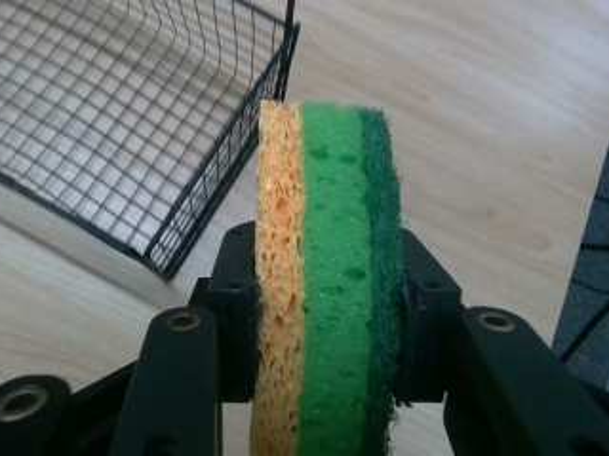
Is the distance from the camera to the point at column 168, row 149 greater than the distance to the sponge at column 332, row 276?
Yes.

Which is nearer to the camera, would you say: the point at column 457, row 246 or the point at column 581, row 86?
Depth-wise, of the point at column 457, row 246 and the point at column 581, row 86, the nearer is the point at column 457, row 246.

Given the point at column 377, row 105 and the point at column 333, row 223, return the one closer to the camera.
Comparing how far the point at column 377, row 105 and the point at column 333, row 223 are from the camera, the nearer is the point at column 333, row 223.

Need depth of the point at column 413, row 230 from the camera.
By my estimate, the point at column 413, row 230 is 27.4 cm from the camera.

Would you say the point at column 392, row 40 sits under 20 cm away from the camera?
No.

